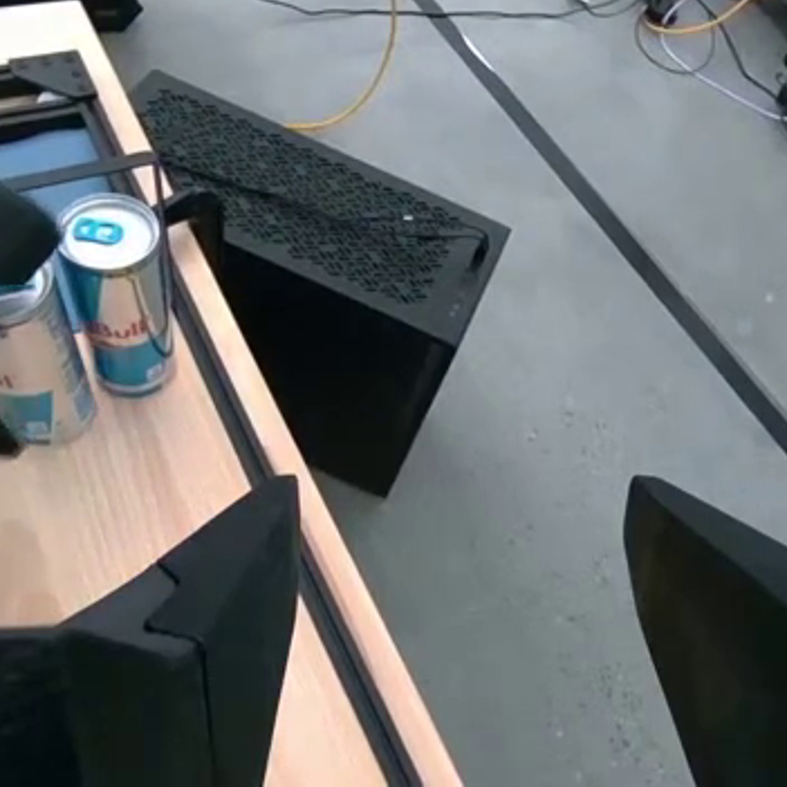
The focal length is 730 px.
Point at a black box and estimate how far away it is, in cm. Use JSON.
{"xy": [353, 263], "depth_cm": 98.5}
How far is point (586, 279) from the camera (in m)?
1.85
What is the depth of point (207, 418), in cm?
48.1
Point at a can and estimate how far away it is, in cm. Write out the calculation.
Pixel: (113, 236)
Opposite edges: (74, 305), (170, 282)
Size in pixels = sqrt((170 - 74)^2 + (305 - 282)^2) = 99 px
Physical size: about 5.2 cm
Depth = focal length * physical size / size in pixels = 730 * 5.2 / 99 = 38.3 cm
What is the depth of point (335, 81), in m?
2.05
